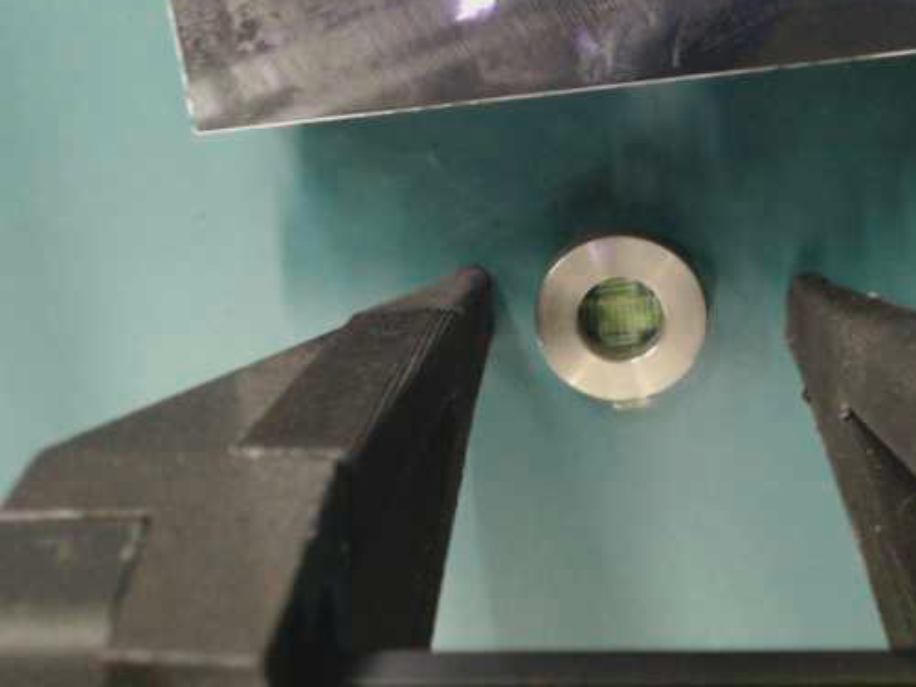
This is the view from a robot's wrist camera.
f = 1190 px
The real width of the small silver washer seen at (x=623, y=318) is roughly 0.9 inches.
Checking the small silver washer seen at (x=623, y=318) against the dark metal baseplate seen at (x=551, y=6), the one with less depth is the dark metal baseplate.
